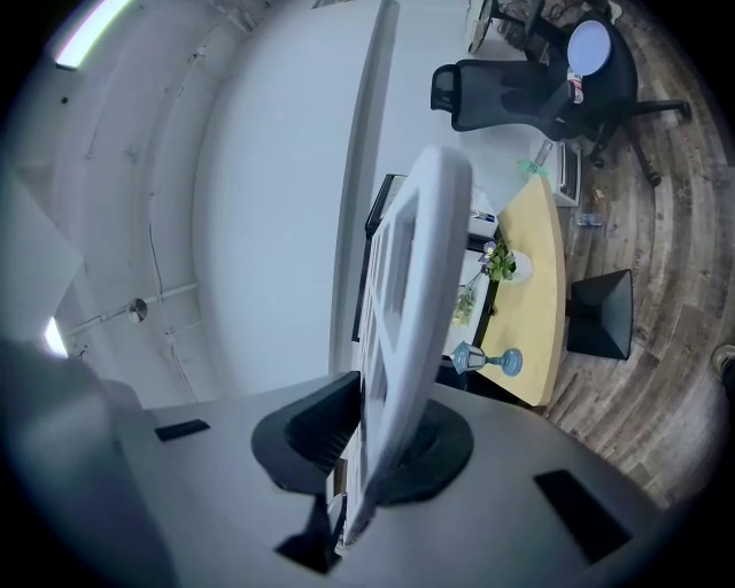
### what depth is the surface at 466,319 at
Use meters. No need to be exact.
0.57 meters

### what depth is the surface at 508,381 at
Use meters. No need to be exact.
0.35 meters

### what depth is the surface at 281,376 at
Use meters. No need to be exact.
1.41 meters

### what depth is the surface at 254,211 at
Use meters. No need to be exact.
1.06 meters

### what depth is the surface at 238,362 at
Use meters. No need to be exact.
1.49 meters

